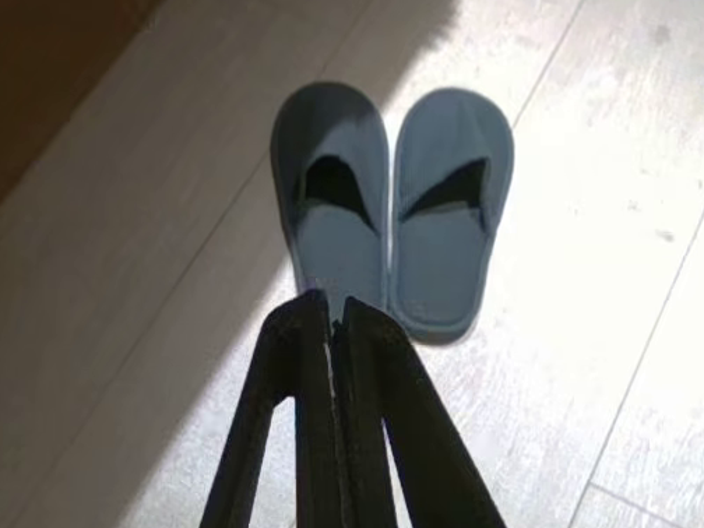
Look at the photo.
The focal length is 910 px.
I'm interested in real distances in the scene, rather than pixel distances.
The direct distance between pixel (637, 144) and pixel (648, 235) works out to 0.105 m.
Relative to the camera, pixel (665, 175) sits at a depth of 0.928 m.
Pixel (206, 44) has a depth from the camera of 0.963 m.
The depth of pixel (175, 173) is 0.880 m.
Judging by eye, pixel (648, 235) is 0.891 m from the camera.
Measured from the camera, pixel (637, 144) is 0.944 m away.
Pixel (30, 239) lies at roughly 0.829 m from the camera.
